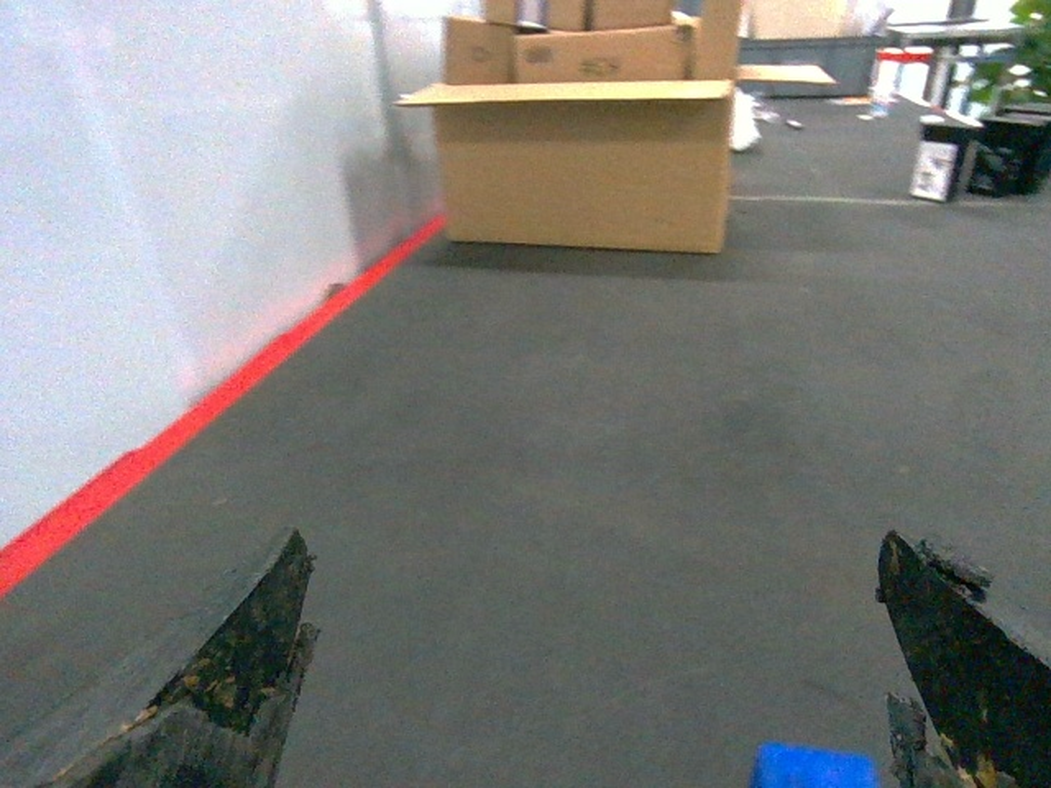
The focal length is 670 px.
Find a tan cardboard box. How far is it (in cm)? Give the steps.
Location: (480, 48)
Endpoints: (446, 50), (513, 52)
Apparent span = √((513 − 446)² + (52 − 50)²) = 67 px
Real span ≈ 10.6 cm
Depth = focal length × real span ÷ apparent span = 670 × 10.6 ÷ 67 = 106.0 cm
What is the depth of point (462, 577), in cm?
47.1
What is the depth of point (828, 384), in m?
0.678
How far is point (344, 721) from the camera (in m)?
0.379
